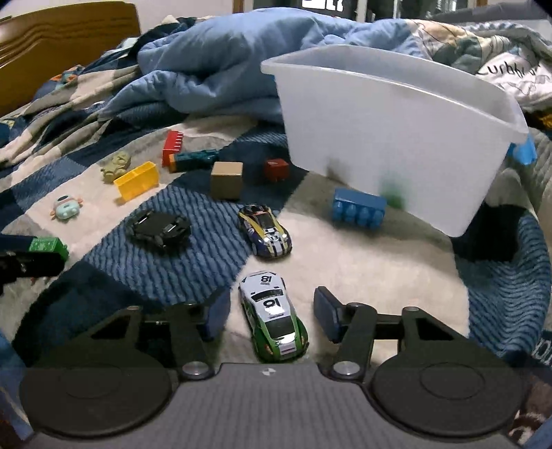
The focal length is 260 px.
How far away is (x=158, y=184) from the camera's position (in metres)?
0.271

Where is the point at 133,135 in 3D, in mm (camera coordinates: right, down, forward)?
(-256, -178, 402)

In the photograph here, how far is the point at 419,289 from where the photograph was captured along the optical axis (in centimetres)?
16.1

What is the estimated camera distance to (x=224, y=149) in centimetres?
34.9

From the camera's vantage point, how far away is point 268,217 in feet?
0.679

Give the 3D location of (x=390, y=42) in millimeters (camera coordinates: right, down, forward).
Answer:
(200, -324, 316)

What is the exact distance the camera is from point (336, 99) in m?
0.213

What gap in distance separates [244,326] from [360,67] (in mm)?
373

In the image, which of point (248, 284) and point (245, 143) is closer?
point (248, 284)

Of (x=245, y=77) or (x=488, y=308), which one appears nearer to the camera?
(x=488, y=308)

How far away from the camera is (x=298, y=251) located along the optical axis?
20.1cm

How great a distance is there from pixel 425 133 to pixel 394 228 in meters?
0.094

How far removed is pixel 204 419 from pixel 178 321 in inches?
1.85

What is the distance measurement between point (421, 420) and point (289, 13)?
0.503 m

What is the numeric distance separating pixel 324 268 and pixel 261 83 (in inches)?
12.33

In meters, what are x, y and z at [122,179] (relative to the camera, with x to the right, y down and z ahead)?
(-0.168, -0.059, 0.250)

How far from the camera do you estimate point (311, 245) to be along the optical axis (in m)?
0.207

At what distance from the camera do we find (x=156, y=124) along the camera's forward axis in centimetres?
43.4

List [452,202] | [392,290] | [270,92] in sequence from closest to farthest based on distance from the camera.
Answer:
[392,290] → [452,202] → [270,92]

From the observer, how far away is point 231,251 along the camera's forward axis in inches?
7.73

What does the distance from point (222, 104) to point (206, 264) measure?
1.022 feet

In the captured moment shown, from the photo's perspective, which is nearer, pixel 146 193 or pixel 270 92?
pixel 146 193

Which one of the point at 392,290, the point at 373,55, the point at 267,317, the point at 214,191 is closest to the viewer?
the point at 267,317
